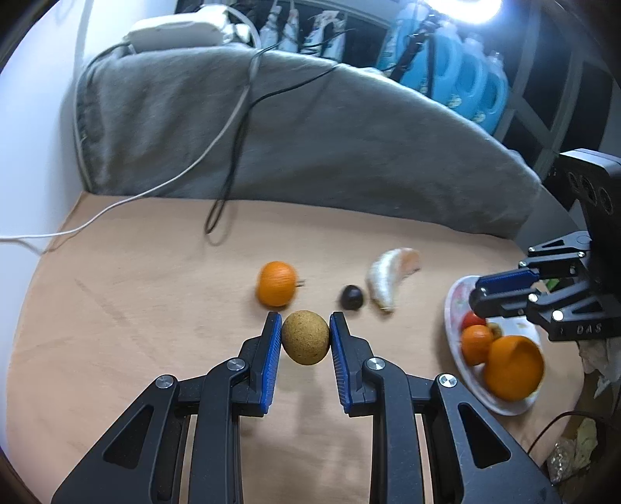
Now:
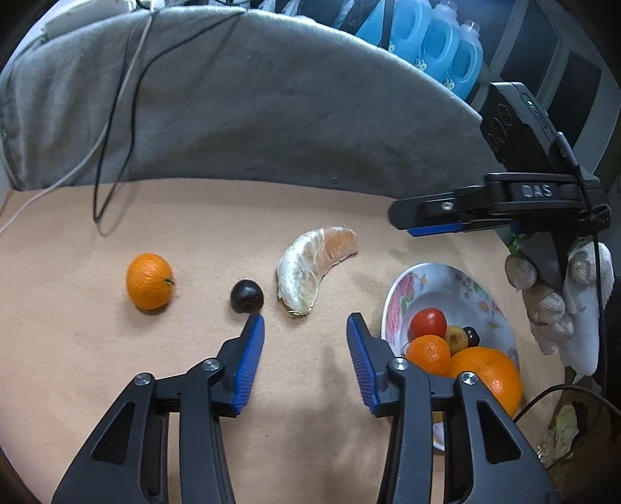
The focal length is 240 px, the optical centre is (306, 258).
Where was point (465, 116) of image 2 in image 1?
[497, 154]
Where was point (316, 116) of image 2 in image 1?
[387, 158]
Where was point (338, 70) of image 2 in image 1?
[405, 122]
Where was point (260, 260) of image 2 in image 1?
[353, 271]
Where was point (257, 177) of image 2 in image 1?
[337, 205]
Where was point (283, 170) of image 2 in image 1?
[358, 201]
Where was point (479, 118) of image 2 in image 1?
[512, 156]
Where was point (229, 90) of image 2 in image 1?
[324, 132]
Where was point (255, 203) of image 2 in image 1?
[341, 227]
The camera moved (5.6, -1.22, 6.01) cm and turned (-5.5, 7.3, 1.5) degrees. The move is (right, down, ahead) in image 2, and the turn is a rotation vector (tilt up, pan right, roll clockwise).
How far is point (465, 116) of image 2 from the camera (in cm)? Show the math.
Same point in image 1: (497, 154)
Lens distortion: too large to triangulate
Depth ≈ 23.0 cm
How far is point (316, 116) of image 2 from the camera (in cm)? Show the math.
Same point in image 1: (387, 158)
Lens distortion: too large to triangulate
Depth ≈ 21.4 cm
